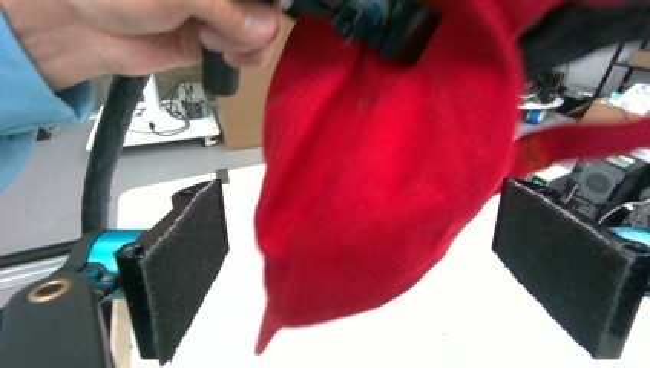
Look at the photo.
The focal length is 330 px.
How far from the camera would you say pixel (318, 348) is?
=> approx. 29.0 cm
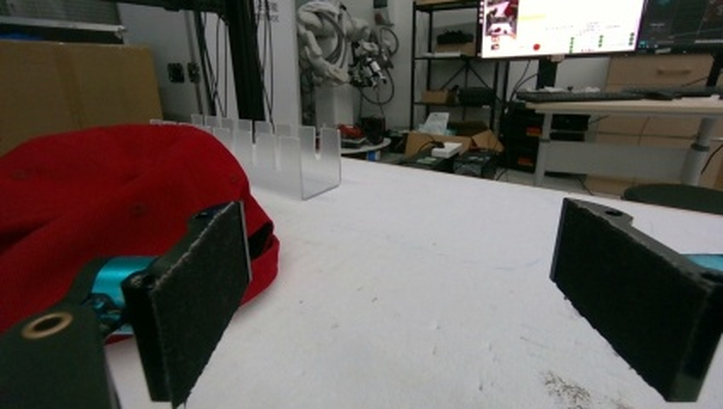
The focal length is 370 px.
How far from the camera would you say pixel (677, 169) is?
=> approx. 155.5 cm
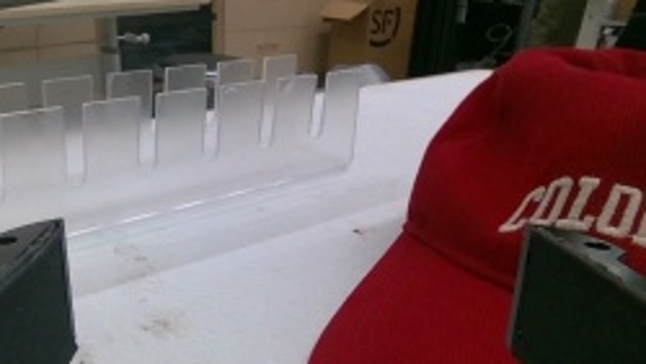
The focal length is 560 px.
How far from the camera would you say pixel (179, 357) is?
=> approx. 19.6 cm
